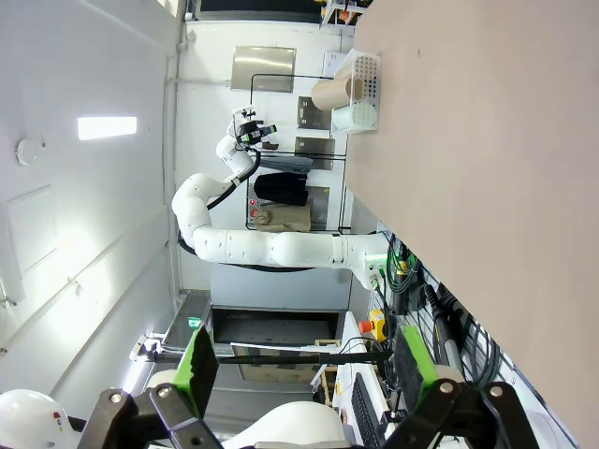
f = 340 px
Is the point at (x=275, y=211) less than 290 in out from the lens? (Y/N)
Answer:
Y
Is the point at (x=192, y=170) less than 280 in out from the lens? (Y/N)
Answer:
Y
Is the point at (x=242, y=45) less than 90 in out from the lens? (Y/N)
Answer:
N
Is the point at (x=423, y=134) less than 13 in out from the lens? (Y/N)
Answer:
N
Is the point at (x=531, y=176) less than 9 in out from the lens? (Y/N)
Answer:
N
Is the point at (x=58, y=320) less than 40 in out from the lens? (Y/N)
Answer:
N
